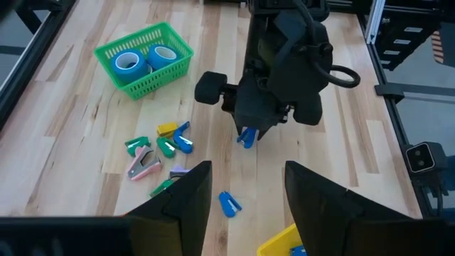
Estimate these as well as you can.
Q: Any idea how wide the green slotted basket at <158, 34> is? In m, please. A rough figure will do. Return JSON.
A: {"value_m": 0.15}
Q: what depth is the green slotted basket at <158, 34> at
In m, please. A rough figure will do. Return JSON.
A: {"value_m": 0.47}
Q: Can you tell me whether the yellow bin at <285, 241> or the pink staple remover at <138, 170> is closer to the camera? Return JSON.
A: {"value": "yellow bin"}
